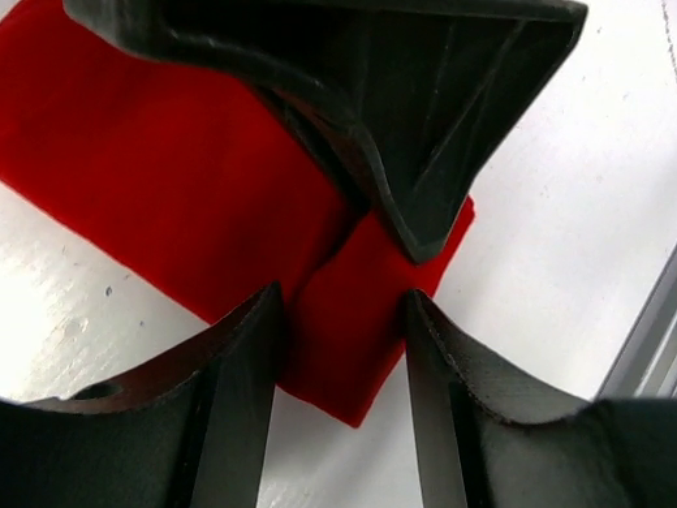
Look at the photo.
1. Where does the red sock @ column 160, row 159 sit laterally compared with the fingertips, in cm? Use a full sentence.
To line the gripper up with the red sock @ column 160, row 159, it needs to move 5.4 cm left.
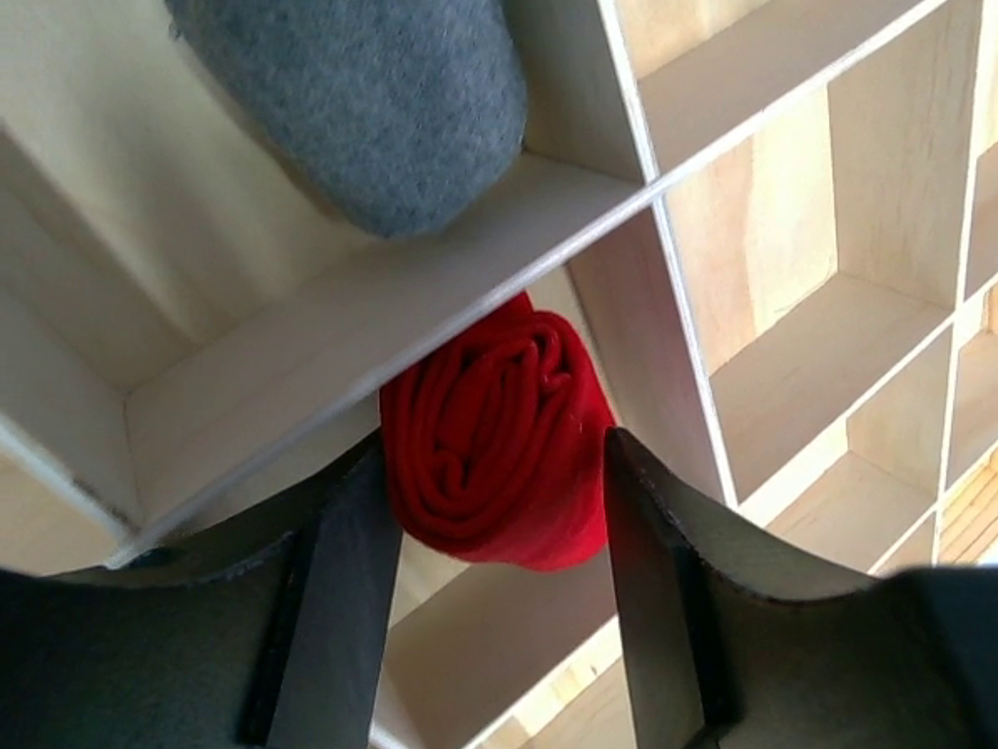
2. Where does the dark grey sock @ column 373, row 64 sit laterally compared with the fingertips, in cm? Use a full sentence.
To line the gripper up with the dark grey sock @ column 373, row 64, it needs to move 1.7 cm left.
